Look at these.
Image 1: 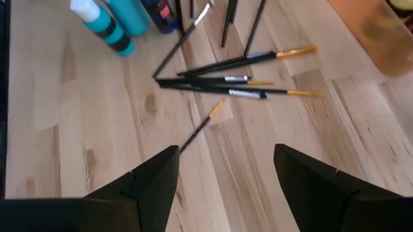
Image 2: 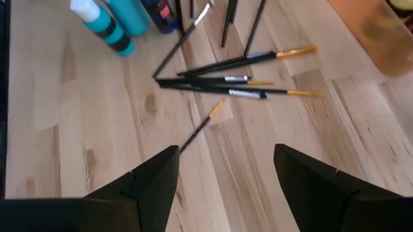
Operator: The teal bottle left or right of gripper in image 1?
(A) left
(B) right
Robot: (A)
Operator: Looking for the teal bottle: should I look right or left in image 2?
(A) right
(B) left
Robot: (B)
